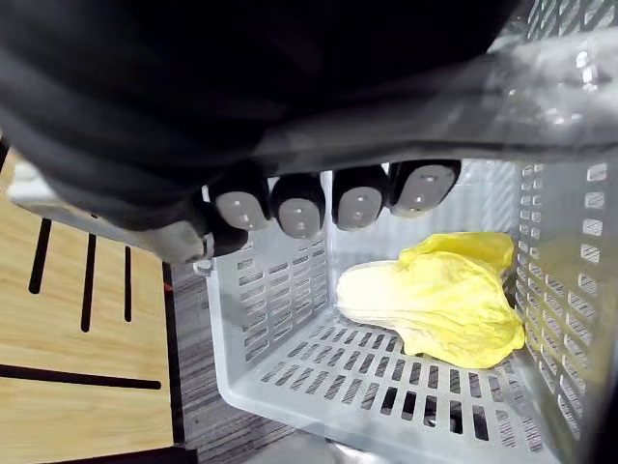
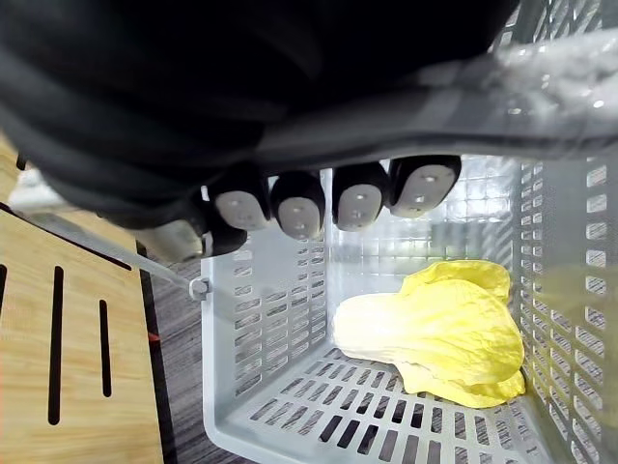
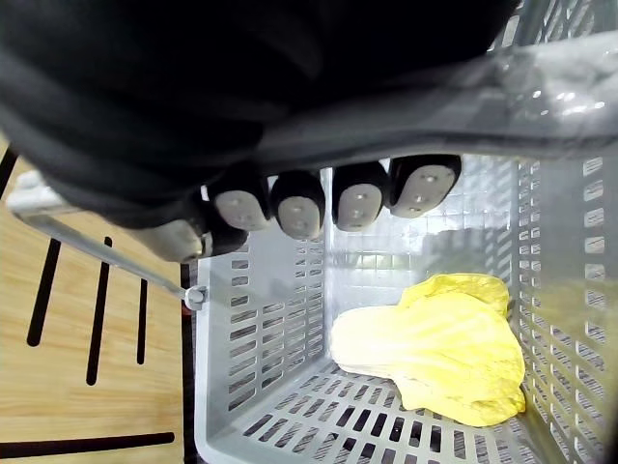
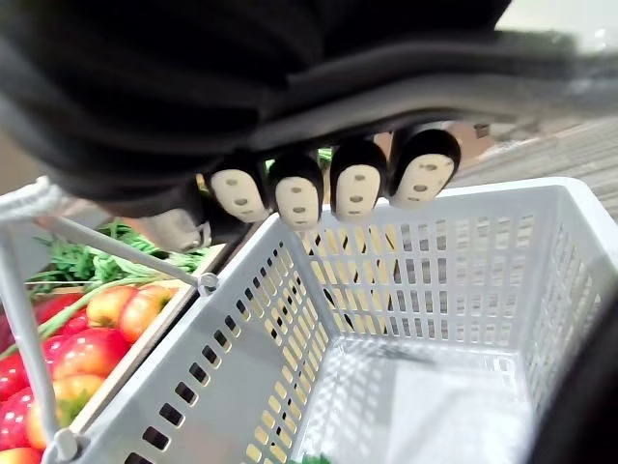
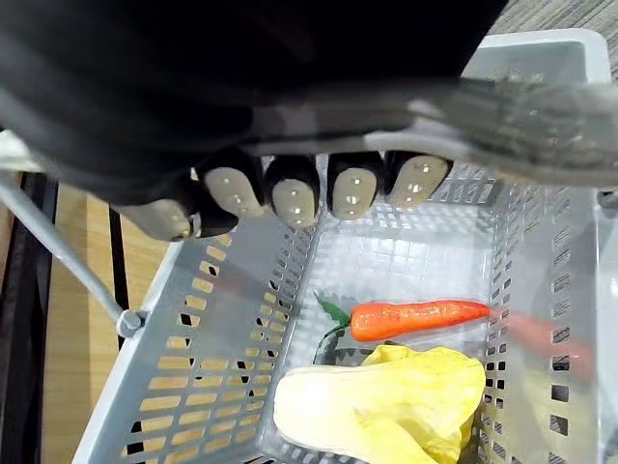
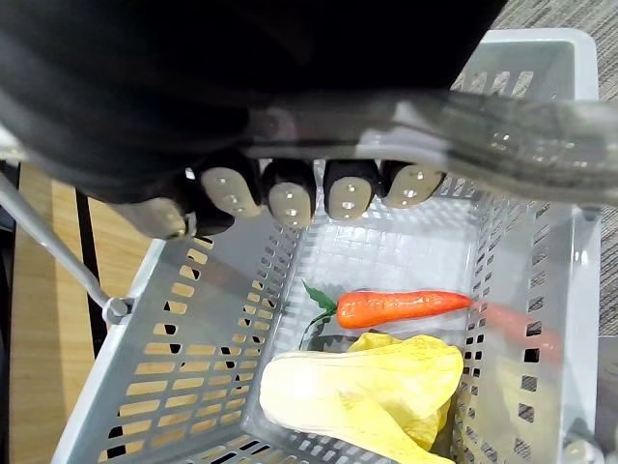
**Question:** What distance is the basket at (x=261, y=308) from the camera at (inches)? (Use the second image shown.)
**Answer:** 10.9

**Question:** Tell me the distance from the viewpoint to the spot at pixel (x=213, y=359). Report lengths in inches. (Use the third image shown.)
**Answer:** 9.2

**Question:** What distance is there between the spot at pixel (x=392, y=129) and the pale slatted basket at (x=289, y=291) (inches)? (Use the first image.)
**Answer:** 10.5

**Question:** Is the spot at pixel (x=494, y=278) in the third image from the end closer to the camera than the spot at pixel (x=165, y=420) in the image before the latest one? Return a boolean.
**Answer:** False

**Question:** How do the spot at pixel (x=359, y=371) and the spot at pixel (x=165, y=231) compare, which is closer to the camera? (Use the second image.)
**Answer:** spot at pixel (x=165, y=231)

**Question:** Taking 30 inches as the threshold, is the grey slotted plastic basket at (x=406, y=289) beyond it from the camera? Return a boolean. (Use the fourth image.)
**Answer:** False

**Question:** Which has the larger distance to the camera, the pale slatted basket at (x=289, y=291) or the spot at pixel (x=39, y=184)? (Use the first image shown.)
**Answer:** pale slatted basket at (x=289, y=291)

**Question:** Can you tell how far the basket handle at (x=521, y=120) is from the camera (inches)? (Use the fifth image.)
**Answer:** 2.3

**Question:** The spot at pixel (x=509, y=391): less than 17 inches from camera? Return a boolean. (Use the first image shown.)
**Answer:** True

